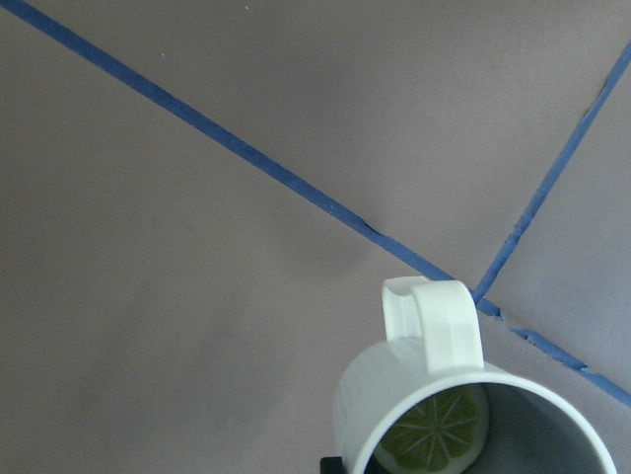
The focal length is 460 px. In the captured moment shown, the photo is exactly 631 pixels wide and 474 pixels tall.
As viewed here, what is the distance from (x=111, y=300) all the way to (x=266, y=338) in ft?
0.35

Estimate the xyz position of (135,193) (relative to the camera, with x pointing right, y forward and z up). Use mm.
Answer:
(-117, 298, 30)

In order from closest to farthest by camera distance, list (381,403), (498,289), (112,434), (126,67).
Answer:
(381,403), (126,67), (112,434), (498,289)

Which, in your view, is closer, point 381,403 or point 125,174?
point 381,403

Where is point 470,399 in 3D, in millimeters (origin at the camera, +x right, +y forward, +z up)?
(62, 183, -64)

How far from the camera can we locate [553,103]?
34.2 cm

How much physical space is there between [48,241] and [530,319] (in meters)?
0.35

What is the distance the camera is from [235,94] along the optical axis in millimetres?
301

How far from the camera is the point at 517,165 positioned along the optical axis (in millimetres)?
344

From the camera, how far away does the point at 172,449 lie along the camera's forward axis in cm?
32.6

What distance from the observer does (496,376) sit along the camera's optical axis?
0.15m

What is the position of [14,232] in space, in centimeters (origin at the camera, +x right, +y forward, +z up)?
(-19.1, 28.9, 0.5)

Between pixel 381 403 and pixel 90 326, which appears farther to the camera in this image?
pixel 90 326

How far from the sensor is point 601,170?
35.8cm

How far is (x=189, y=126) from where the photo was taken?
0.980 ft

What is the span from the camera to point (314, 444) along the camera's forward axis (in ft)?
1.13

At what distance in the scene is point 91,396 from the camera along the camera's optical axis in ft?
1.02

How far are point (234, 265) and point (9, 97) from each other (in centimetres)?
17.1

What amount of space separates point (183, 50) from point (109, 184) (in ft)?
0.32

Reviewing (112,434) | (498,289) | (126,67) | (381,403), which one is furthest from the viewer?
(498,289)

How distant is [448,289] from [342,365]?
20.6cm

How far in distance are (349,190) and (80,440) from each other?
0.831 feet

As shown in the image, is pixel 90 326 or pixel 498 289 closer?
pixel 90 326
